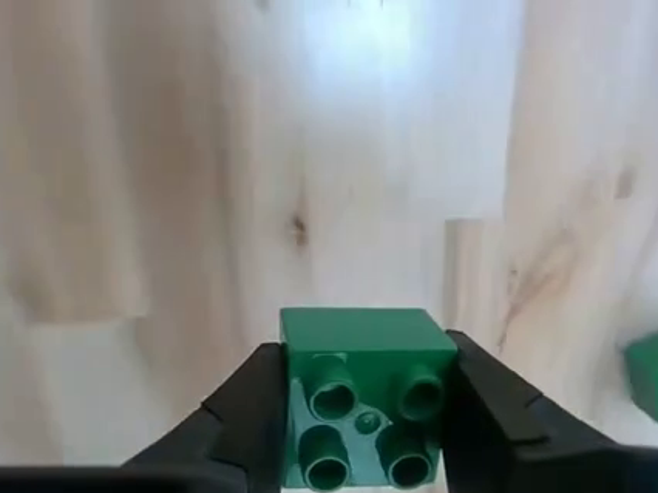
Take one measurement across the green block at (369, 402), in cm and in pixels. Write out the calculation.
Real size ≈ 3.4 cm
Edges: (369, 308), (369, 486)
Apparent size = 486 - 308 = 178 px
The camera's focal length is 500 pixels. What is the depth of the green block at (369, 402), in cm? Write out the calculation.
Distance from the camera = focal length · real size / apparent size = 500 · 3.4 / 178 = 9.6 cm
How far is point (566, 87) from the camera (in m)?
0.160
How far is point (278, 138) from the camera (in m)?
0.160
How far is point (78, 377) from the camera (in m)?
0.190
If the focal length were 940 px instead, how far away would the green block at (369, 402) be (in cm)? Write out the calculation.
Distance from the camera = focal length · real size / apparent size = 940 · 3.4 / 178 = 18.0 cm
